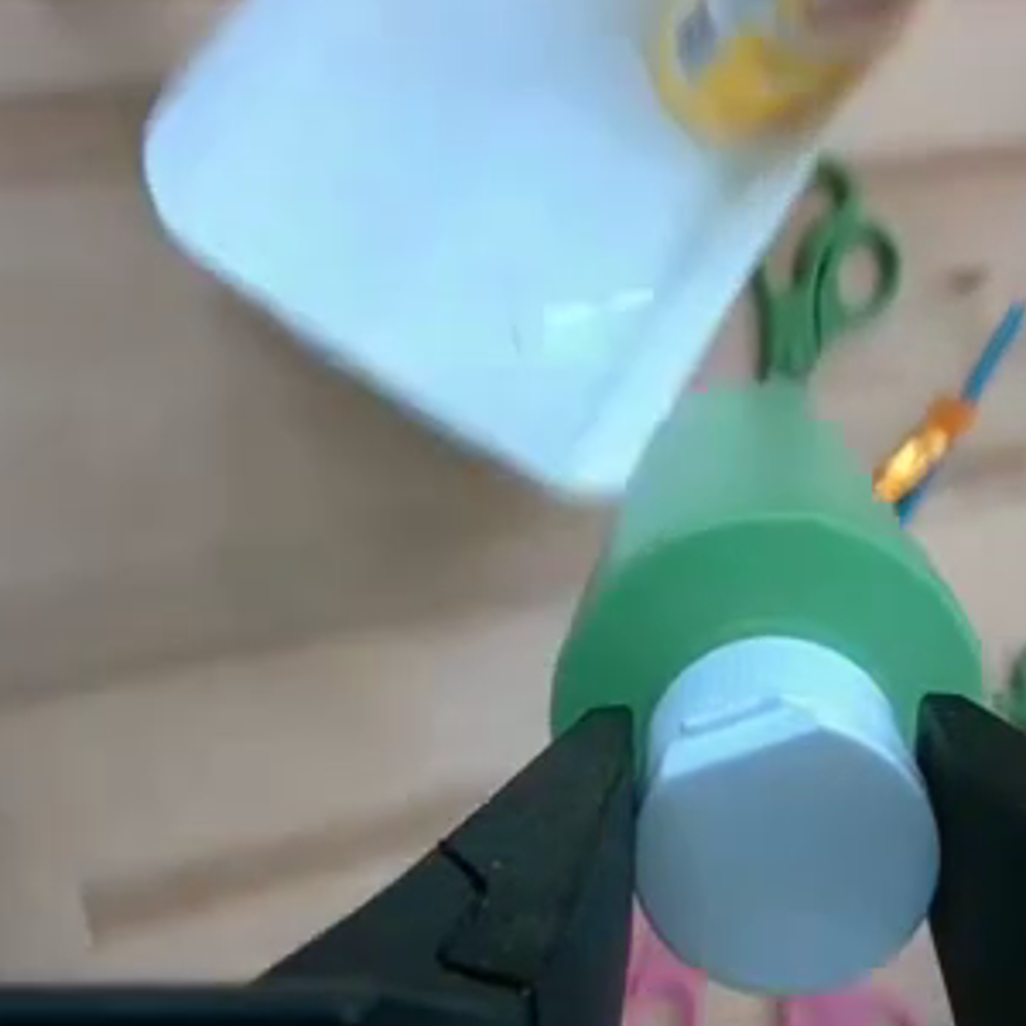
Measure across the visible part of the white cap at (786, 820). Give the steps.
Physical size ~ 3.2 cm
Endpoints: (786, 637), (786, 993)
Size in the image = 993 - 637 = 356 px
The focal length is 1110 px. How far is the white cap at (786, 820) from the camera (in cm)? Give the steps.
Distance from the camera = focal length * physical size / size in the image = 1110 * 3.2 / 356 = 10.0 cm
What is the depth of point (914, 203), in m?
0.395
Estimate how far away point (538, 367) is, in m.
0.347
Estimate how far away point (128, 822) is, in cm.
31.3
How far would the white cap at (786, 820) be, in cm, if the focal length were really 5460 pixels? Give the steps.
Distance from the camera = focal length * physical size / size in the image = 5460 * 3.2 / 356 = 49.1 cm
